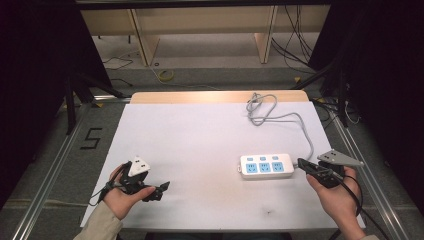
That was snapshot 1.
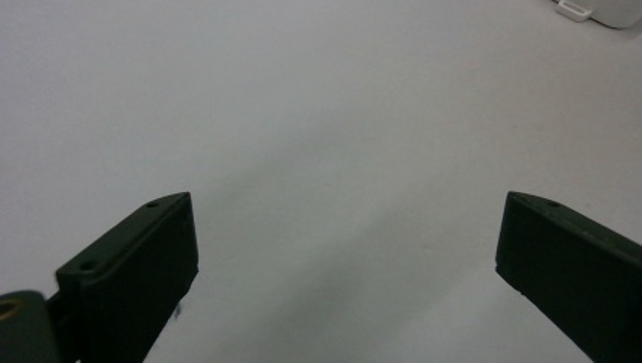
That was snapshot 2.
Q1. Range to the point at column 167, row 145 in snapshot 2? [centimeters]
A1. 19.5 cm

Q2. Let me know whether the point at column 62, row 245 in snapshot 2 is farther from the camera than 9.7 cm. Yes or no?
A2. Yes

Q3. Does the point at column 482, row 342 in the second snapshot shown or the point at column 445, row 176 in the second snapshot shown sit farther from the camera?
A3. The point at column 445, row 176 in the second snapshot shown

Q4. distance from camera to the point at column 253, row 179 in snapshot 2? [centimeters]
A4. 18.1 cm

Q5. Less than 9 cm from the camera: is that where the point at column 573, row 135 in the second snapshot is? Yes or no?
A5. No

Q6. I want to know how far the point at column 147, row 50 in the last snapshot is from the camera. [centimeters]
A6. 23.7 cm

